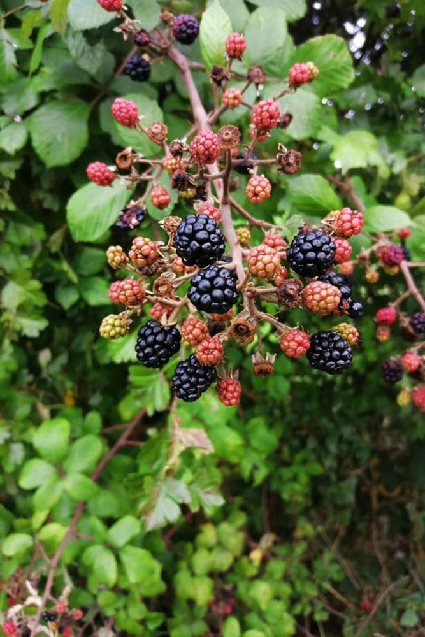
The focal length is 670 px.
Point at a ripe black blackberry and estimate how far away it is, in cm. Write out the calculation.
Pixel: (199, 241)
Endpoints: (191, 214), (206, 265)
Span in pixels = √((206 - 191)² + (265 - 214)²) = 53 px
Real span ≈ 1.7 cm
Distance = focal length · real span / span in pixels = 670 · 1.7 / 53 = 21.5 cm
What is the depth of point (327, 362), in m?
0.233
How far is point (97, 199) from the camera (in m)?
0.306
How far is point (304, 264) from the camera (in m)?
0.222
